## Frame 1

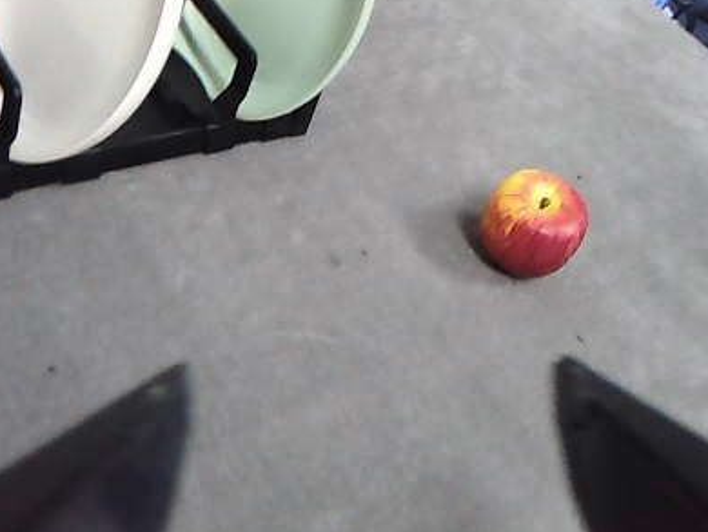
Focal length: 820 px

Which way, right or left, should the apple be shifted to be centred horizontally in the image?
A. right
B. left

B

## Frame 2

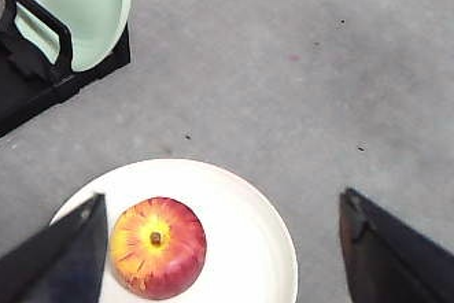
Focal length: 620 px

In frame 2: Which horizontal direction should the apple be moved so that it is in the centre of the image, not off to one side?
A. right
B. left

A

